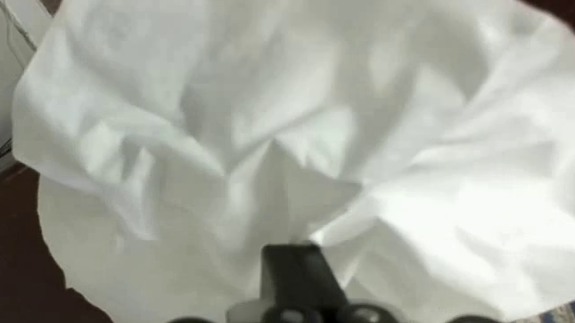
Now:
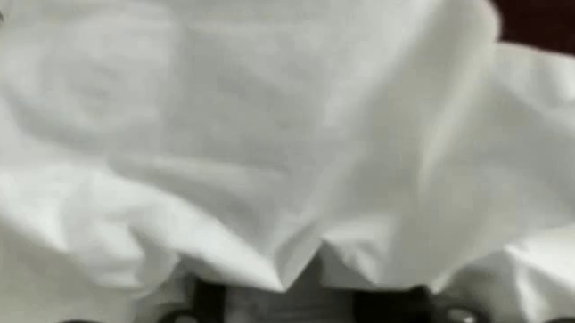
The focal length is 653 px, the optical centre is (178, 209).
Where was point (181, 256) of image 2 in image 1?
moved
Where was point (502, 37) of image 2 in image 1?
hidden
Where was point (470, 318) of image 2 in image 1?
on the gripper
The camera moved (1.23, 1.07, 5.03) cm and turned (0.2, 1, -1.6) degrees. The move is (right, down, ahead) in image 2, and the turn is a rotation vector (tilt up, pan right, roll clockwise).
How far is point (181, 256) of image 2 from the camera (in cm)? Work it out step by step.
In image 1: it moved, so can't triangulate
Estimated depth ~ 13.3 cm
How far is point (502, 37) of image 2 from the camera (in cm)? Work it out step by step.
In image 1: hidden, so can't triangulate
Estimated depth ~ 19.5 cm
